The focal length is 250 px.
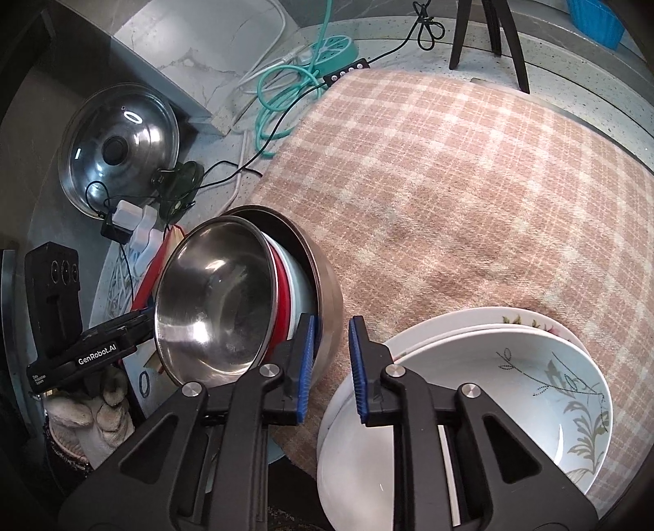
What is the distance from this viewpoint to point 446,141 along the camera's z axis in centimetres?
18.8

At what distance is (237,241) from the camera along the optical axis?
156 millimetres

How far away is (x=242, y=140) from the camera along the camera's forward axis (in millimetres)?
380

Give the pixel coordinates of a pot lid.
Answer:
(119, 143)

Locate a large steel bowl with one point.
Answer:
(327, 286)

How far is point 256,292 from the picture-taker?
0.521 ft

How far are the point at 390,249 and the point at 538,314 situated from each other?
118mm

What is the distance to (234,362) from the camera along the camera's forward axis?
14.6 cm

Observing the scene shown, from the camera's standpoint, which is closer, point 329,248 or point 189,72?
point 329,248

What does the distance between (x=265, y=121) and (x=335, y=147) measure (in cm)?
18.1

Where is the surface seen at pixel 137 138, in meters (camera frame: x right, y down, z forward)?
(-0.411, -0.258, 0.381)

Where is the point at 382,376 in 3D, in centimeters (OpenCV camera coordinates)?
(1.8, 4.0, 7.6)

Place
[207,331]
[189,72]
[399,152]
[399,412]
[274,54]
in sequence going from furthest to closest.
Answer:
[274,54]
[189,72]
[399,152]
[207,331]
[399,412]

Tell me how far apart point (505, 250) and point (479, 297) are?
0.128ft

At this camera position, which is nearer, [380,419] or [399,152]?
[380,419]

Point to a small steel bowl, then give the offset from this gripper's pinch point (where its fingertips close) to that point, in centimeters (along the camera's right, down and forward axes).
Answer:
(217, 294), offset (-7.9, -1.0, 3.5)

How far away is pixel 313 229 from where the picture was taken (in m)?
0.225

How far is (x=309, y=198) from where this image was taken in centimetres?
23.8

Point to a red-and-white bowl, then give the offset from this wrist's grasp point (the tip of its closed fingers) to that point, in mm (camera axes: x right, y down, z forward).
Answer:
(282,306), offset (-22, -15, -19)

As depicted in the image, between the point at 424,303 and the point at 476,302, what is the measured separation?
0.038m

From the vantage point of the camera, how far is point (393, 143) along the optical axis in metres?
0.212
